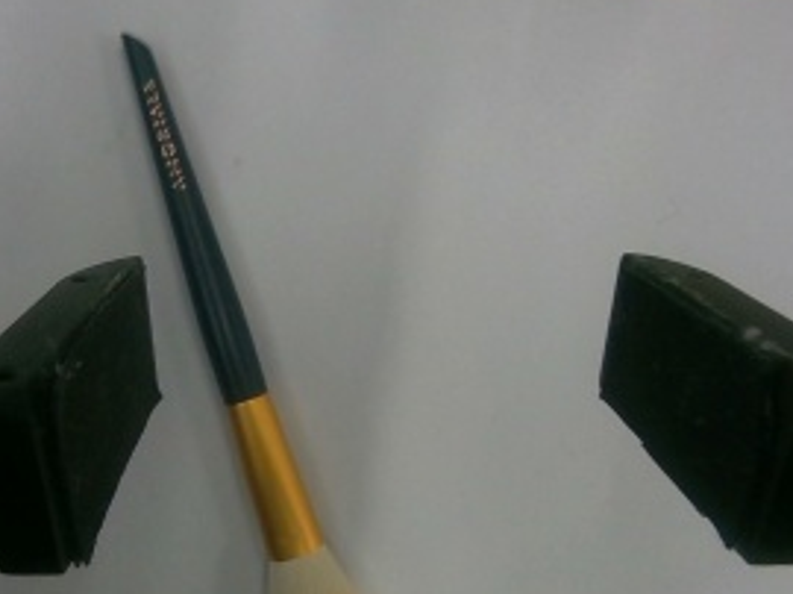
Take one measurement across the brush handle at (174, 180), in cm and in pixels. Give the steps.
Real size ~ 10.5 cm
Endpoints: (127, 36), (247, 398)
Size in pixels = sqrt((247 - 127)**2 + (398 - 36)**2) = 381 px
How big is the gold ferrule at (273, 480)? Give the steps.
Real size ~ 4.5 cm
Endpoints: (247, 400), (298, 554)
Size in pixels = sqrt((298 - 247)**2 + (554 - 400)**2) = 162 px
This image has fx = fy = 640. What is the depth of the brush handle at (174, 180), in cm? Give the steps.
Depth = focal length * real size / size in pixels = 640 * 10.5 / 381 = 17.6 cm
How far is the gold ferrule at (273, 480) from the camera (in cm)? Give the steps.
Depth = focal length * real size / size in pixels = 640 * 4.5 / 162 = 17.8 cm
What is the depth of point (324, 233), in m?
0.18
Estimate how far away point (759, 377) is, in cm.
7.0
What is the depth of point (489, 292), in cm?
19.2
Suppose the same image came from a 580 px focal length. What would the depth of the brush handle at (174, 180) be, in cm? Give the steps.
Depth = focal length * real size / size in pixels = 580 * 10.5 / 381 = 16.0 cm
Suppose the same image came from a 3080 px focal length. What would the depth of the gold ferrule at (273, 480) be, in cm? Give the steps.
Depth = focal length * real size / size in pixels = 3080 * 4.5 / 162 = 85.6 cm
